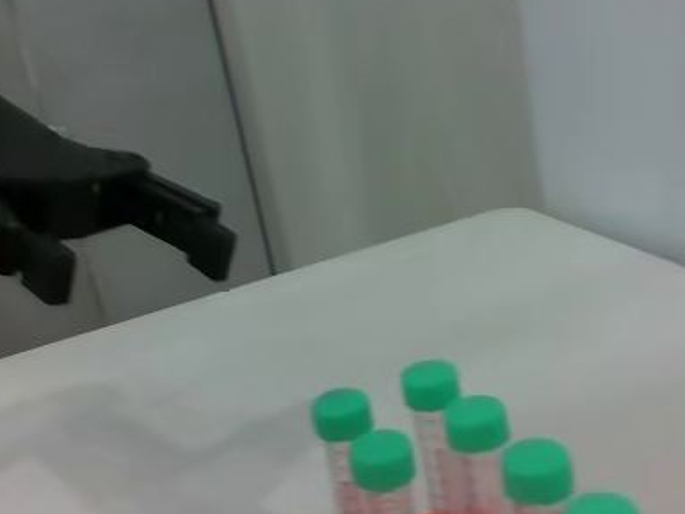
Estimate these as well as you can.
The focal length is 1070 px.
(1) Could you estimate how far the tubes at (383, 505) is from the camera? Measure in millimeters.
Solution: Approx. 378 millimeters
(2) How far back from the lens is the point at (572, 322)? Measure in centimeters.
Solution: Approx. 73.7 centimeters
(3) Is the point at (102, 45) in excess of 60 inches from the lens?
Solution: Yes
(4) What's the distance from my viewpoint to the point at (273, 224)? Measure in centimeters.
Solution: Approx. 207.7 centimeters
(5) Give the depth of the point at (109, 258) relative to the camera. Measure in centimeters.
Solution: Approx. 200.6 centimeters
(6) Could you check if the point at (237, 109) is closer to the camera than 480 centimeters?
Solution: Yes
